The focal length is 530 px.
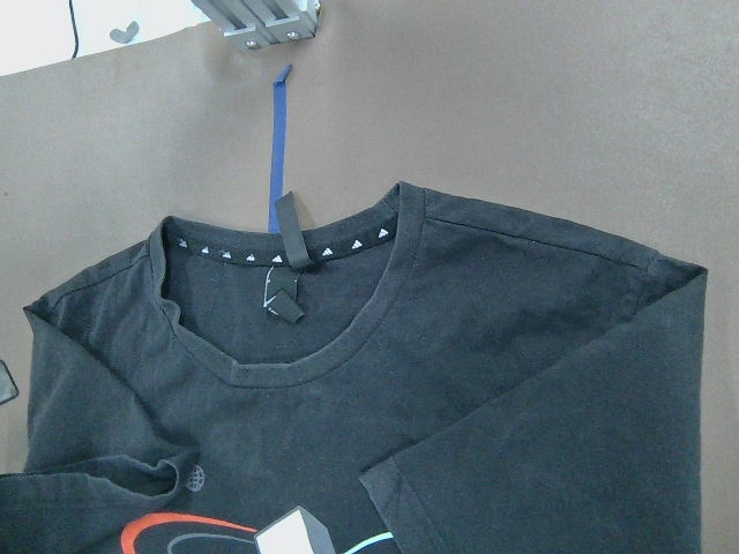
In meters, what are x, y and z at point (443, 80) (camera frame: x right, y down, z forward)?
(0.046, -0.124, 0.339)

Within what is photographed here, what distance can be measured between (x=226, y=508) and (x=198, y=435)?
51 mm

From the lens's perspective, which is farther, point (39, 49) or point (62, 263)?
point (39, 49)

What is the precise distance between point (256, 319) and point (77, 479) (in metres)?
0.18

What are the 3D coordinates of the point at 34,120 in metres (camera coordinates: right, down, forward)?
(-0.298, -0.137, 0.471)

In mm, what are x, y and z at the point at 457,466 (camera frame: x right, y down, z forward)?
(49, 108, 299)

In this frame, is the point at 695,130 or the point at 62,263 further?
the point at 62,263

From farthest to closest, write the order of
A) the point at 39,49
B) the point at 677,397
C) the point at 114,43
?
the point at 39,49, the point at 114,43, the point at 677,397

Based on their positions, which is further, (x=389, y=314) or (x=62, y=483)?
(x=62, y=483)

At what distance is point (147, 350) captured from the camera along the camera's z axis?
390 millimetres

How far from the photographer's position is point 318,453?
13.06 inches

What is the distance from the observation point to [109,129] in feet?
1.44

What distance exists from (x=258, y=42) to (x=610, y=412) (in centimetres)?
33.0

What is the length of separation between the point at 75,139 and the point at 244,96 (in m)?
0.17

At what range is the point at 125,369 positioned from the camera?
1.299ft

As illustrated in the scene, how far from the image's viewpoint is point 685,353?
26.6 cm

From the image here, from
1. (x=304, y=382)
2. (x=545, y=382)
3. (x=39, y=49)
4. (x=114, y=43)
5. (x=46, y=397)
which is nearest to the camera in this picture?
(x=545, y=382)

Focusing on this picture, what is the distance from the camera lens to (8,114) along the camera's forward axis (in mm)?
484

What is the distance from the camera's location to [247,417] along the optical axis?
1.154ft

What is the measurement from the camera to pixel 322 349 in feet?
1.11

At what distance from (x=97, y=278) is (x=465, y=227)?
0.946ft

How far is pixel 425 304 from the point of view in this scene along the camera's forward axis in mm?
321

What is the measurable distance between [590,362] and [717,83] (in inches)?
6.45
